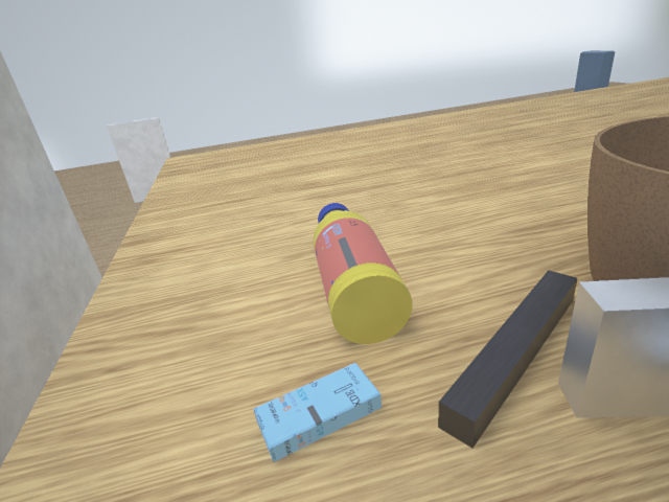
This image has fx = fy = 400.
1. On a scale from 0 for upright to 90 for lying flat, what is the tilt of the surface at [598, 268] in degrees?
Approx. 12 deg.
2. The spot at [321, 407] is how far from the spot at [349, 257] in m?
Approx. 0.091 m.
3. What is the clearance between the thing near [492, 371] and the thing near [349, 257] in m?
Approx. 0.047 m.
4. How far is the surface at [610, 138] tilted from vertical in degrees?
Approx. 2 deg.
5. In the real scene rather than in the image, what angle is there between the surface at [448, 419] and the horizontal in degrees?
Approx. 90 deg.
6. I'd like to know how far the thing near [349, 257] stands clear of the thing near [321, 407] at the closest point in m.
Approx. 0.024 m.
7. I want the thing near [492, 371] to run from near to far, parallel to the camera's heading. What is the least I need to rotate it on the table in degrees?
Approx. 47 deg.
